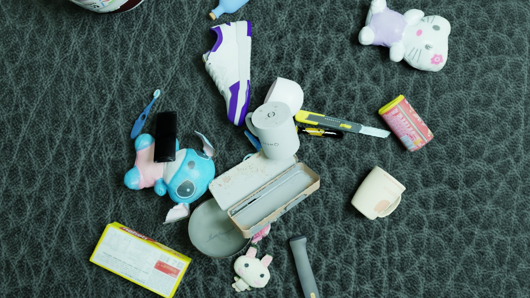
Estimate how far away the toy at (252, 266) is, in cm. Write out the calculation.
Endpoints: (250, 246), (250, 289)
True size: about 9.8 cm
Apparent size = 289 - 246 = 43 px
Focal length: about 380 px
Depth = focal length * true size / apparent size = 380 * 9.8 / 43 = 86.6 cm
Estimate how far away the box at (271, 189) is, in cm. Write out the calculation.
Endpoints: (232, 224), (312, 170)
True size: about 21.4 cm
Apparent size = sqrt((312 - 232)^2 + (224 - 170)^2) = 97 px
Depth = focal length * true size / apparent size = 380 * 21.4 / 97 = 83.8 cm
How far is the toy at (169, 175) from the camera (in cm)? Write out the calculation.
Endpoints: (177, 139), (176, 221)
True size: about 18.1 cm
Apparent size = sqrt((177 - 176)^2 + (221 - 139)^2) = 82 px
Depth = focal length * true size / apparent size = 380 * 18.1 / 82 = 83.9 cm
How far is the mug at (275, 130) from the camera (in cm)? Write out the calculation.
Endpoints: (260, 105), (292, 155)
True size: about 12.9 cm
Apparent size = sqrt((292 - 260)^2 + (155 - 105)^2) = 59 px
Depth = focal length * true size / apparent size = 380 * 12.9 / 59 = 83.1 cm
